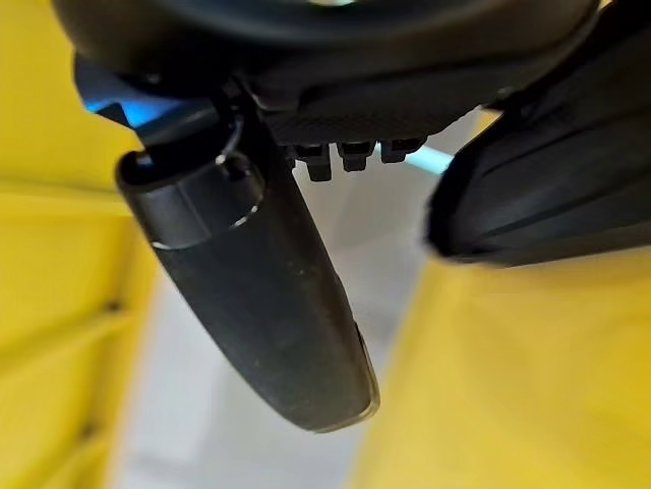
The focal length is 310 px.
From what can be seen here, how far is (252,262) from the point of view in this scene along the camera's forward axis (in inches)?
2.40

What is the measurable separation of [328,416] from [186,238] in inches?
2.33

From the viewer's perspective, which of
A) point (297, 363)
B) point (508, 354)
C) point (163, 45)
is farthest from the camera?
point (508, 354)

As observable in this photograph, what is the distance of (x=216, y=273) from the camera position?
0.061 m

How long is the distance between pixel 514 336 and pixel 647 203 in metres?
0.117

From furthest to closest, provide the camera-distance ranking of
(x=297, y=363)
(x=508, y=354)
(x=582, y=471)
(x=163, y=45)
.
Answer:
1. (x=508, y=354)
2. (x=582, y=471)
3. (x=297, y=363)
4. (x=163, y=45)

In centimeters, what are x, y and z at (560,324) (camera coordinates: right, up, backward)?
(15.0, -4.5, -19.5)

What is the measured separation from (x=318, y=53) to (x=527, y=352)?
0.236 meters

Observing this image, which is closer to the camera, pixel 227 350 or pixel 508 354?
pixel 227 350

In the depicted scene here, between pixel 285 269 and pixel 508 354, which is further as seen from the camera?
pixel 508 354

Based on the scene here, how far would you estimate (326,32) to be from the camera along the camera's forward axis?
0.161 feet

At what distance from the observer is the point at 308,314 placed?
0.067 metres

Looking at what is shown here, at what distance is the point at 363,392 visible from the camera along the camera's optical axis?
0.083 m

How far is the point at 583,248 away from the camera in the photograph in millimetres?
186

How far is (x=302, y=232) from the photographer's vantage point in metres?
0.064

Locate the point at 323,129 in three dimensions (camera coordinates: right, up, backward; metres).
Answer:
(0.000, 0.029, -0.073)

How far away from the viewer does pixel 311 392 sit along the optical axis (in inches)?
3.04

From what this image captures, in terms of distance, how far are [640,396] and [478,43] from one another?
0.622 ft

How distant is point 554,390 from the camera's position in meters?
0.186

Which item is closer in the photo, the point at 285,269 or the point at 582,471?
the point at 285,269

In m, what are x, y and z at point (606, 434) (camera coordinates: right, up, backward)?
(0.142, -0.091, -0.153)

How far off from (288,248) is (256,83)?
0.104ft

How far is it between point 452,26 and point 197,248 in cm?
5.6
